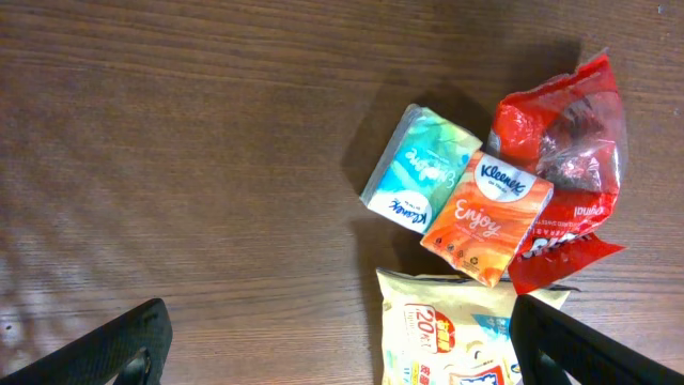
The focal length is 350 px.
Q1. A vertical line starts at the photo's centre and slides sideways. To reach a side edge without ever crossing the yellow packet at [447, 347], which way should it slide, left or right?
A1. Left

Q2. If the gripper must move toward the teal tissue pack at [431, 149], should it shift right or left in the camera image?
A2. Right

